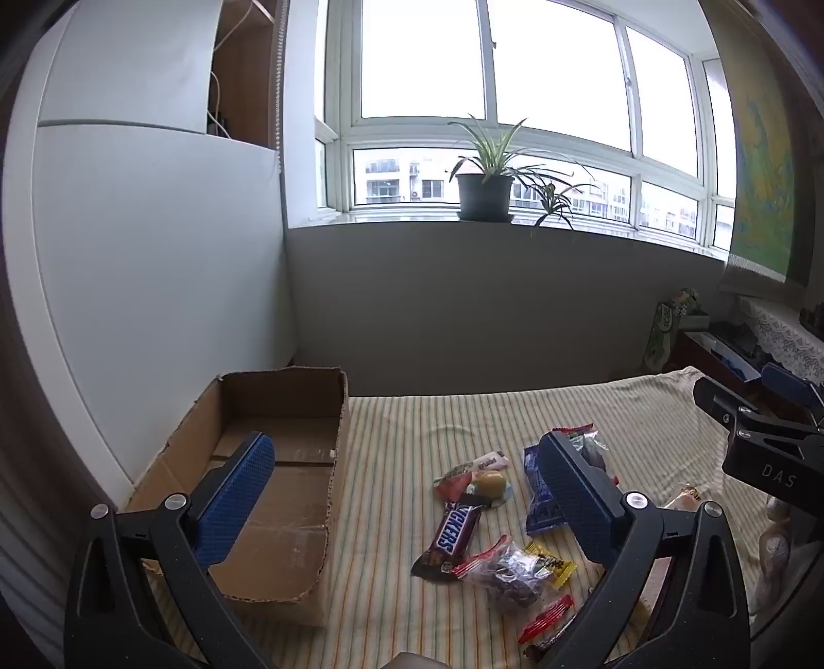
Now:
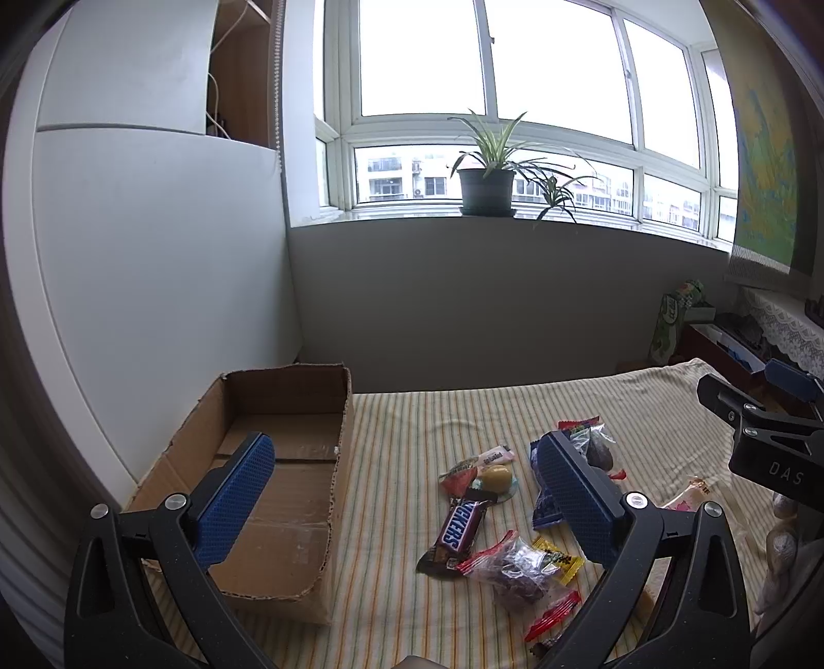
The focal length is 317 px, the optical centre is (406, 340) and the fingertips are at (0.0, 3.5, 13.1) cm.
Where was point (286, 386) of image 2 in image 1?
[283, 388]
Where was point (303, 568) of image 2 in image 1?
[300, 572]
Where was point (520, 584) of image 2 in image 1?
[514, 588]
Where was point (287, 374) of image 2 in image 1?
[284, 377]
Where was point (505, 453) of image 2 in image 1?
[499, 459]
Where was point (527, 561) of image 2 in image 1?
[520, 565]
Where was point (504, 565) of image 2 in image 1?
[498, 569]
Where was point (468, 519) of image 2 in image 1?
[462, 523]
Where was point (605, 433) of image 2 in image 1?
[598, 440]
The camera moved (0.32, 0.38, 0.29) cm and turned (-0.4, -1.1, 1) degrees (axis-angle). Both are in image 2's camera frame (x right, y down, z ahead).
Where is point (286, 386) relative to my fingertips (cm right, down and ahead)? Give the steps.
Match in image 1: (283, 388)
Lens distortion: small
Corrected for the turn = (283, 388) rotated by (0.4, 1.1, -1) degrees = (291, 387)
Shift in x = 291 - 286 = 5 px, too small to triangulate
Depth by eye ≈ 34.3 cm
Right of the camera ≈ -13.7 cm
Down from the camera ≈ 5.2 cm
From the fingertips = (right, down, depth) - fingertips = (-13.7, 5.2, 34.3) - (0.0, 3.5, 13.1) = (-13.7, 1.7, 21.2) cm
Is that point where the fingertips would close? no
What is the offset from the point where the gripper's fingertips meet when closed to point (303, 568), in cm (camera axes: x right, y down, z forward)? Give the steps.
Match in image 1: (300, 572)
Lens distortion: too large to triangulate
Depth by eye ≈ 18.3 cm
Right of the camera ≈ -7.8 cm
Down from the camera ≈ 17.2 cm
From the fingertips = (right, down, depth) - fingertips = (-7.8, 17.2, 18.3) - (0.0, 3.5, 13.1) = (-7.8, 13.7, 5.2) cm
Is that point where the fingertips would close? no
